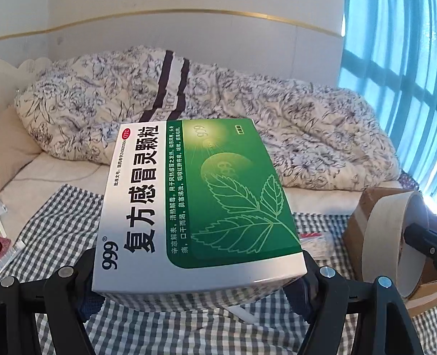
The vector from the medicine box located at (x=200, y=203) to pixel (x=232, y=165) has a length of 1 in.
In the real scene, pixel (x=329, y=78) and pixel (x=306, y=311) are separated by 59 in, point to point.
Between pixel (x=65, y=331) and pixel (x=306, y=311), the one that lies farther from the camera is pixel (x=306, y=311).
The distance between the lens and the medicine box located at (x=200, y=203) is 3 in.
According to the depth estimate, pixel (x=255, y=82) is 36 in from the camera.
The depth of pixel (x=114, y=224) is 3 in.
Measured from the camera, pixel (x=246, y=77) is 37 in away.
